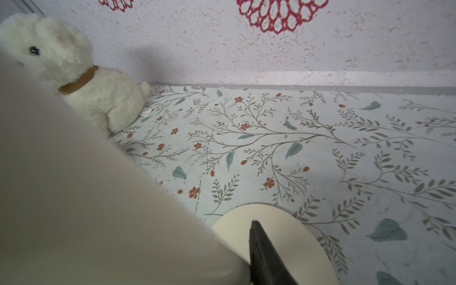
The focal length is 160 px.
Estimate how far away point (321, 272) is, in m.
0.146
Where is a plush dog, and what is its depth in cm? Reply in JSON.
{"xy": [46, 45], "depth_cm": 25.8}
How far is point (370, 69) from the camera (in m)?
0.280
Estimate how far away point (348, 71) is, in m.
0.296
